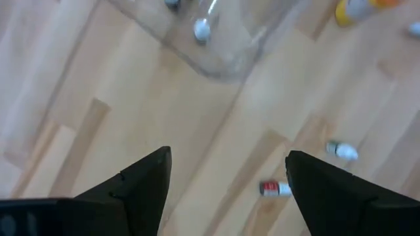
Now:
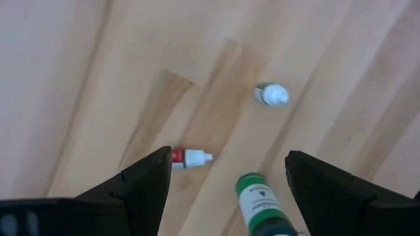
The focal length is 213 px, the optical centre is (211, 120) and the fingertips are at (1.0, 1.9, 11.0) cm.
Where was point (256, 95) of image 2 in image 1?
[328, 149]
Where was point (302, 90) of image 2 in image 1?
[358, 145]
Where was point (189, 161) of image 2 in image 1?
[281, 191]
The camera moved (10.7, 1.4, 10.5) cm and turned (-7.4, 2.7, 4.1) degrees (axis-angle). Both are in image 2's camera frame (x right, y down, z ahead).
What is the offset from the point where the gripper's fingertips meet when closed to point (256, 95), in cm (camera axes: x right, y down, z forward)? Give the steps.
Match in image 1: (328, 149)
Lens distortion: small
Corrected for the turn = (328, 149) rotated by (7.4, -2.7, -4.1) degrees = (315, 113)
Disparity in x = 315 - 256 = 59 px
Pixels from centre = 315 - 211 = 104 px
Depth = (focal length * move right - pixels from centre * move ahead) / disparity = (213 * 10.7 - 104 * 10.5) / 59 = (2279.1 - 1092) / 59 = 1187.1 / 59 = 20.1 cm
Right of the camera = (x - centre x) * depth / focal length = (256 - 211) * 20.1 / 213 = 4.2 cm
Down from the camera = (y - centre y) * depth / focal length = (95 - 120) * 20.1 / 213 = -2.4 cm
From the fingertips = (right, down, depth) - fingertips = (4.2, -2.4, 20.1) - (1.0, 1.9, 11.0) = (3.2, -4.3, 9.1) cm
If I closed now, would that point be between the fingertips? no
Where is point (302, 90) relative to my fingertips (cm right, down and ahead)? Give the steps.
Match in image 1: (358, 145)
Lens distortion: small
Corrected for the turn = (358, 145) rotated by (7.4, -2.7, -4.1) degrees = (344, 107)
Disparity in x = 344 - 302 = 42 px
Pixels from centre = 344 - 211 = 133 px
Depth = (focal length * move right - pixels from centre * move ahead) / disparity = (213 * 10.7 - 133 * 10.5) / 42 = (2279.1 - 1396.5) / 42 = 882.6 / 42 = 21.0 cm
Right of the camera = (x - centre x) * depth / focal length = (302 - 211) * 21.0 / 213 = 9.0 cm
Down from the camera = (y - centre y) * depth / focal length = (90 - 120) * 21.0 / 213 = -3.0 cm
From the fingertips = (right, down, depth) - fingertips = (9.0, -3.0, 21.0) - (1.0, 1.9, 11.0) = (8.0, -4.9, 10.0) cm
If I closed now, would that point be between the fingertips? no
